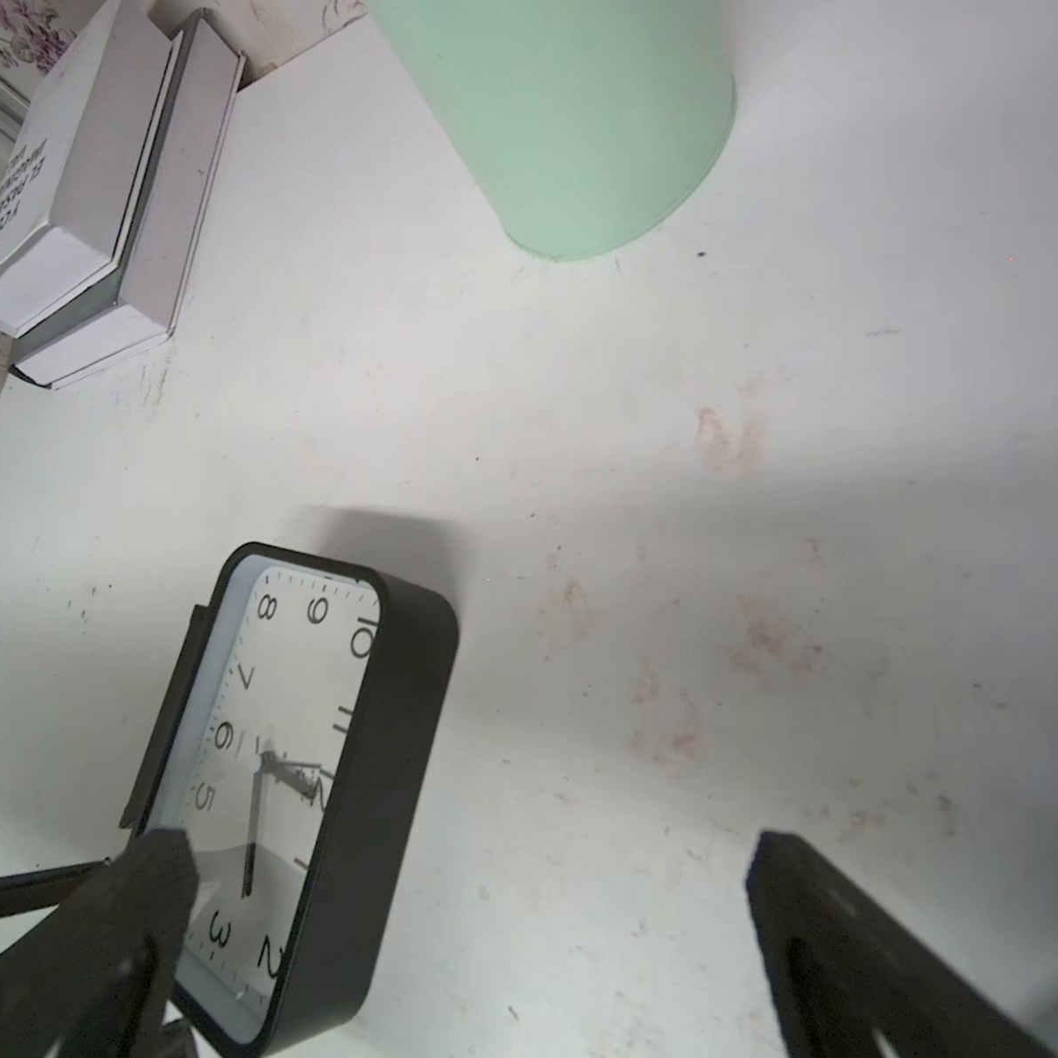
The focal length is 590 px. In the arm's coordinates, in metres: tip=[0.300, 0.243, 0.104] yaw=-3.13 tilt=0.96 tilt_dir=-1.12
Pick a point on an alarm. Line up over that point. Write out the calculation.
Alarm: at (292, 736)
Going straight down, the gripper lands at: (642, 825)
Gap right in the image ≈ -0.118 m
Gap up in the image ≈ 0.024 m
Image right, in the arm's axes = (cos(yaw), sin(yaw)) = (cos(-3.13), sin(-3.13)) = (-1.000, -0.012)
Image up, in the arm's axes = (-sin(yaw), cos(yaw)) = (0.012, -1.000)
Move = gap right × image right + gap up × image up = -0.118 × (-1.000, -0.012) + 0.024 × (0.012, -1.000) = (0.118, -0.023) m
New position = tip + move = (0.300, 0.243) + (0.118, -0.023) = (0.418, 0.220) m
Distance to move = √(0.118² + (-0.023)²) = 0.120 m
Lined up to begin with (within 0.02 m)? 0.120 ≥ 0.02, so no
